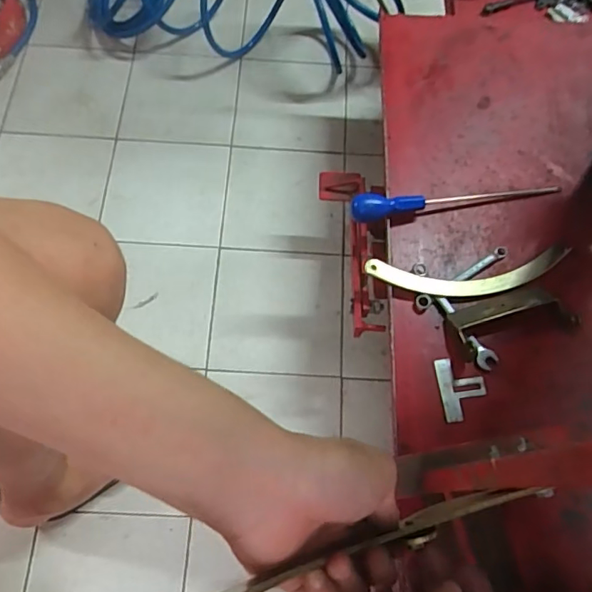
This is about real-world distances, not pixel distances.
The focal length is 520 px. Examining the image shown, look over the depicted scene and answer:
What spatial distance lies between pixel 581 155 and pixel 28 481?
2.473ft

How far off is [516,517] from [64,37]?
1.071 metres

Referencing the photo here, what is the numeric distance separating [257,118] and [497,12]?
407 millimetres

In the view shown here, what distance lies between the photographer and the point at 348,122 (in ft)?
2.944

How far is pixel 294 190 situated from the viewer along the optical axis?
86.0 centimetres

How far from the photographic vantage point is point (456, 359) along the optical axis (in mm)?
584

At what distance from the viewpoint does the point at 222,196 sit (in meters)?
0.860

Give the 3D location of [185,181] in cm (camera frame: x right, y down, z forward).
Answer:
(-18.7, -19.3, 87.3)

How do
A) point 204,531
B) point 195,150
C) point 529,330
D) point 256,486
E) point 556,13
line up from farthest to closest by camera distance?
point 195,150 > point 556,13 > point 204,531 > point 529,330 > point 256,486

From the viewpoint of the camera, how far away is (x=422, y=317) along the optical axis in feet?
1.991

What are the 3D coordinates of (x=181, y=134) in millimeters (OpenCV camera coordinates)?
(-199, -281, 901)

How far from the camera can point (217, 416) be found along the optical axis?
240 mm

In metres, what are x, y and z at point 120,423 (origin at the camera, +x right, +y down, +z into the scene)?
(-0.078, 0.057, 0.231)

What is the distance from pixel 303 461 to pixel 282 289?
0.579 metres

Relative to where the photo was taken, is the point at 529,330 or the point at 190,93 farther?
the point at 190,93

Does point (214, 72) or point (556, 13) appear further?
point (214, 72)

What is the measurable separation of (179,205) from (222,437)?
67.5 cm

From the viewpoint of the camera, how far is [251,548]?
0.774 ft

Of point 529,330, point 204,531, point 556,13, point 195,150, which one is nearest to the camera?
point 529,330

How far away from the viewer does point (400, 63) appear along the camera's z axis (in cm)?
73.6

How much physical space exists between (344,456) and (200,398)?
74 mm

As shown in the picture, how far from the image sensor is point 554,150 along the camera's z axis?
67.6cm

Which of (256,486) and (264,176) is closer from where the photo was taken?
(256,486)
